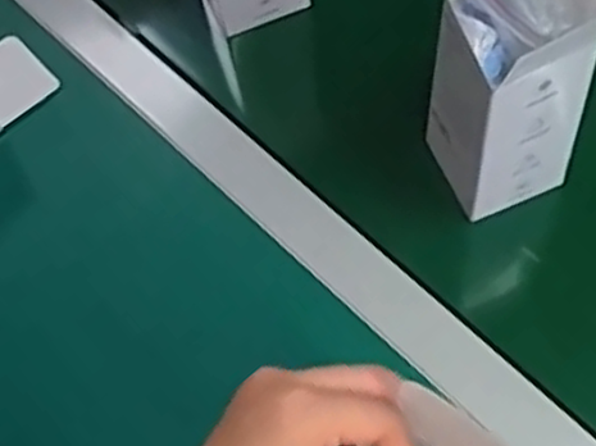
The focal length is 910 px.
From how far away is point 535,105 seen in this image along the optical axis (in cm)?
50.2

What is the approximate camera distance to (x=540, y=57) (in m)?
0.45

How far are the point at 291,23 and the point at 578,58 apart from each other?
611mm

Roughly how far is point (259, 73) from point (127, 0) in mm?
209

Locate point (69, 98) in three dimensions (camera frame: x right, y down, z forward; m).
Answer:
(-0.166, -0.092, 0.674)

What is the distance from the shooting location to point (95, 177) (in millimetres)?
659

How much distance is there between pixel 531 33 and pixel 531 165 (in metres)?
0.11

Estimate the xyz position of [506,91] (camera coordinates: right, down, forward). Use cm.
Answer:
(11.0, -6.9, 47.2)

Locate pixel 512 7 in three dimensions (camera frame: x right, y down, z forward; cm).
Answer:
(11.8, -11.9, 48.9)

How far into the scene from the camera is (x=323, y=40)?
41.84 inches

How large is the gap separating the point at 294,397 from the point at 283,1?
42.7 cm

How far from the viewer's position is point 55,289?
668mm

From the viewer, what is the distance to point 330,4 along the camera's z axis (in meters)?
1.05

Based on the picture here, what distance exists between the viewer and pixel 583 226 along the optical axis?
0.82 meters

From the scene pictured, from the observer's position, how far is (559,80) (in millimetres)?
489

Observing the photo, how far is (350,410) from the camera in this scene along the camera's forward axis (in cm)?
32.9
